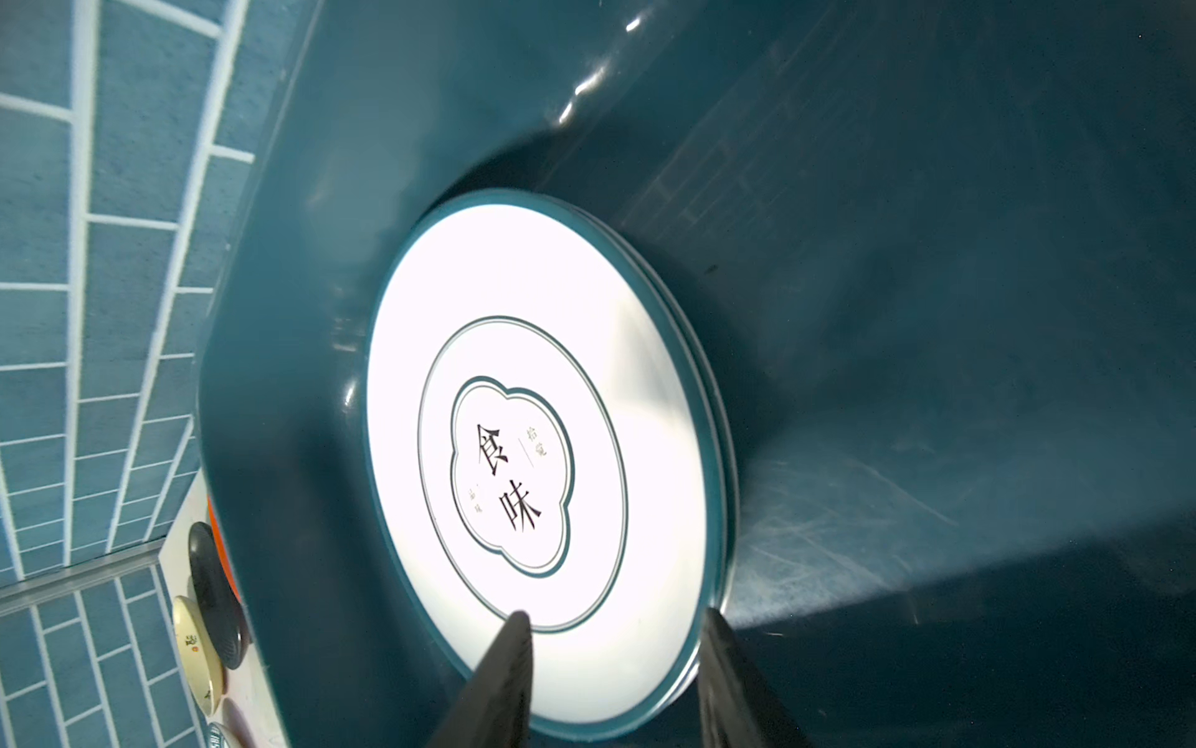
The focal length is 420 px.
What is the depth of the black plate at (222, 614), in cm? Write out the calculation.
Actual size ≈ 14.7 cm
Edge pixels: (190, 531), (240, 662)
Size in the image = √((240 − 190)² + (662 − 531)²) = 140 px
Distance = focal length × actual size ÷ size in the image = 420 × 14.7 ÷ 140 = 44.1 cm
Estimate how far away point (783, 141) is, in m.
0.110
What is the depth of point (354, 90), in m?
0.120
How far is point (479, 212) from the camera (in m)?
0.137
